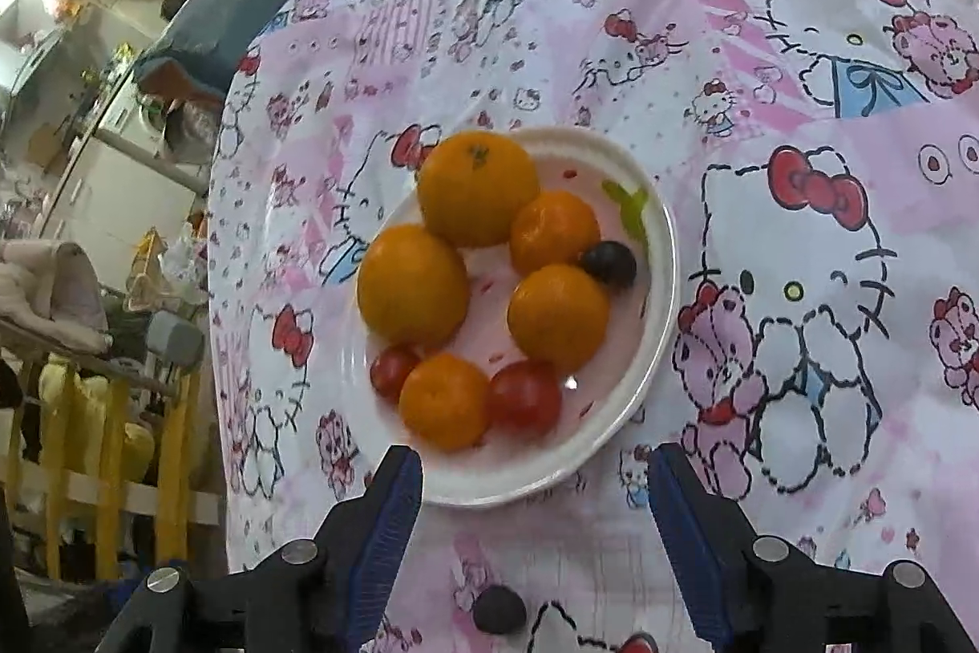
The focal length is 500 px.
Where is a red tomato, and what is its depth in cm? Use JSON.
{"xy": [524, 403], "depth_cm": 20.0}
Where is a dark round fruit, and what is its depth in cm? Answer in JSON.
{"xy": [609, 261], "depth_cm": 20.6}
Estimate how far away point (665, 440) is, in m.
0.184
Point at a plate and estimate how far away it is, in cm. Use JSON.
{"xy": [507, 468], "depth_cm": 20.7}
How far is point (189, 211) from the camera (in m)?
2.093
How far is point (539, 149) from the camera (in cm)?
25.2
